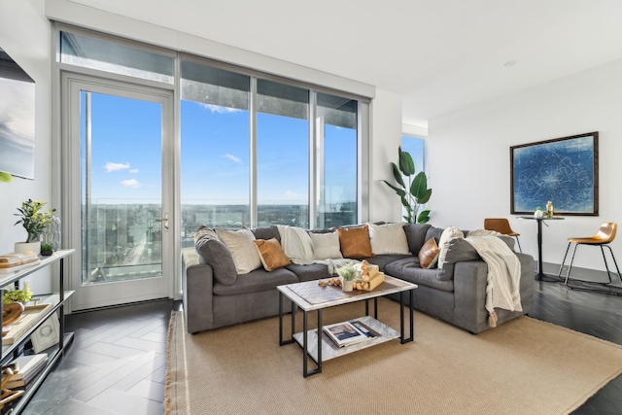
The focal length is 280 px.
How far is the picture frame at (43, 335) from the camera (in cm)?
201.4
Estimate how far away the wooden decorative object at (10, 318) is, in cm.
148.2
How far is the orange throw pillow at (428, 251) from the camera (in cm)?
292.8
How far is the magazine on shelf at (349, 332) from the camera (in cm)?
206.4
